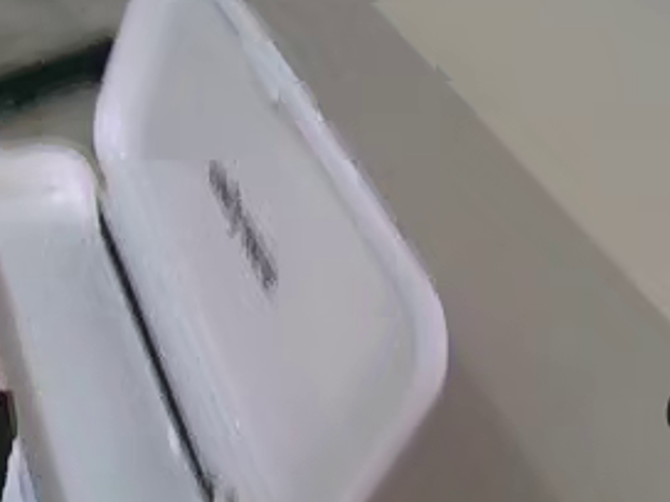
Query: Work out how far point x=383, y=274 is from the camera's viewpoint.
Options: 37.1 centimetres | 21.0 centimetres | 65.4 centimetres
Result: 21.0 centimetres
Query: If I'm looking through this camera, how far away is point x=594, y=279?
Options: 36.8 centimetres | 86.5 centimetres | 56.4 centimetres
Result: 36.8 centimetres
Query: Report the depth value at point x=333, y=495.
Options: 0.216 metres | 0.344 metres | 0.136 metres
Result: 0.216 metres
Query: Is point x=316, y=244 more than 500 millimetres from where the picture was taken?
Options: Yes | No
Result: No
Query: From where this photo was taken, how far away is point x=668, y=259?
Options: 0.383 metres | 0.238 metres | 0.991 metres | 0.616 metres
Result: 0.383 metres
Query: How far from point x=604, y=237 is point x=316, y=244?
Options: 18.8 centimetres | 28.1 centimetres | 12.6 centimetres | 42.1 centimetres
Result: 18.8 centimetres
